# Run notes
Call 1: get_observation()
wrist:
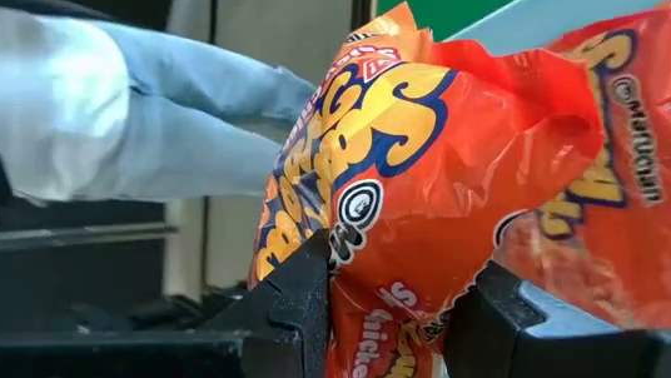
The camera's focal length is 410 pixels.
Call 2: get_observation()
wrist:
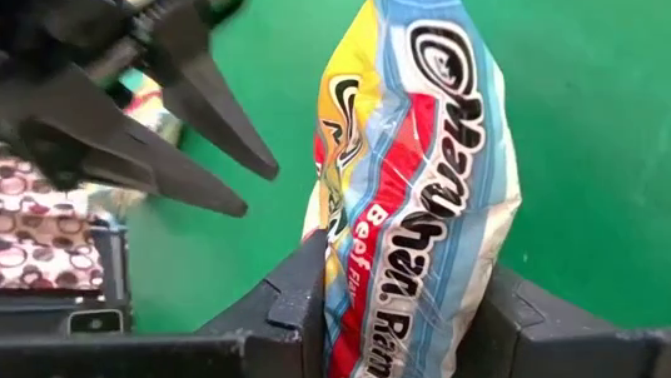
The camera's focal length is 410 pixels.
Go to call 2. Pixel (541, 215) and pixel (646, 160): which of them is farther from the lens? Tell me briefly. pixel (541, 215)
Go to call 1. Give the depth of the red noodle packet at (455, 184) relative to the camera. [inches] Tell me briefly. Close to 2.8 inches.
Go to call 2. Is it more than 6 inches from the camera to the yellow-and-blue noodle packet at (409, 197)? No
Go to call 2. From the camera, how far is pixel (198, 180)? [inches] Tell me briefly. It's 6.2 inches away.
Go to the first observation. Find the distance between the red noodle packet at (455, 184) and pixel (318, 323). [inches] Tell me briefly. About 1.4 inches.
